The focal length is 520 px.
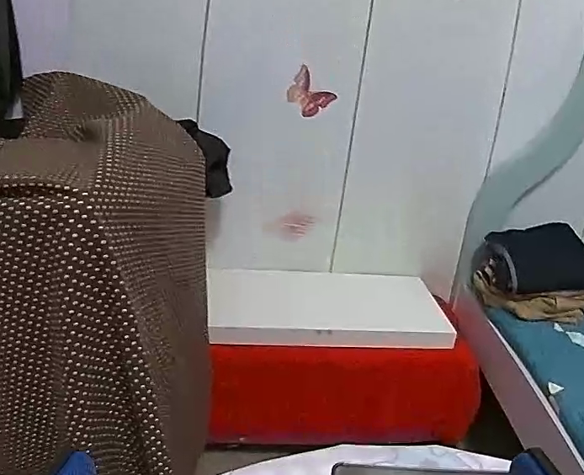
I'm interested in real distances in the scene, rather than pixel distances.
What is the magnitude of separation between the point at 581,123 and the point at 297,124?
81.0cm

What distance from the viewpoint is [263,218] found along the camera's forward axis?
4.532 ft

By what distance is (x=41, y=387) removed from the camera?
61.8 cm

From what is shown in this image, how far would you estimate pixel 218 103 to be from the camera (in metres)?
1.258

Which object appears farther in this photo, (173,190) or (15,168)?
(173,190)

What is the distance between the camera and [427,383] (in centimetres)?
119.0

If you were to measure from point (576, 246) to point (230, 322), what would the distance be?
925mm

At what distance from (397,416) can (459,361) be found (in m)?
0.209

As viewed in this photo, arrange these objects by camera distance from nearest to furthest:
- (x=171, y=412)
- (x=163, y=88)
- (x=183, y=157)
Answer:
1. (x=171, y=412)
2. (x=183, y=157)
3. (x=163, y=88)

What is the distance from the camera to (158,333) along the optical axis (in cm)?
72.3

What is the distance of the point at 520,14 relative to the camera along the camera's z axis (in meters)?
1.205

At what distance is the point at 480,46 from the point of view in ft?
4.059

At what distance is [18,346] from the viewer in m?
0.604

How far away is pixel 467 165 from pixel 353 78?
39.5cm

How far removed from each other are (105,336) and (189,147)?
45.1 centimetres

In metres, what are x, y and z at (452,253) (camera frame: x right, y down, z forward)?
(0.465, 0.041, 1.455)

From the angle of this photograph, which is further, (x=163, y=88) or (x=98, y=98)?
(x=163, y=88)

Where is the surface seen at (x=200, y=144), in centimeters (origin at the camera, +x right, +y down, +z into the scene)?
(-19.3, -20.0, 107.9)

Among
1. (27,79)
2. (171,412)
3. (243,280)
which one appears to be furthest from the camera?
(243,280)

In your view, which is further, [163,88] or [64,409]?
[163,88]

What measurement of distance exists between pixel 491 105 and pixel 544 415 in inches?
31.90

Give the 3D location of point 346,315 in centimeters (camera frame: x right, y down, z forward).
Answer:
(13.1, 18.6, 123.0)

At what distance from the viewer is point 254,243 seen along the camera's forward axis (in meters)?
1.407
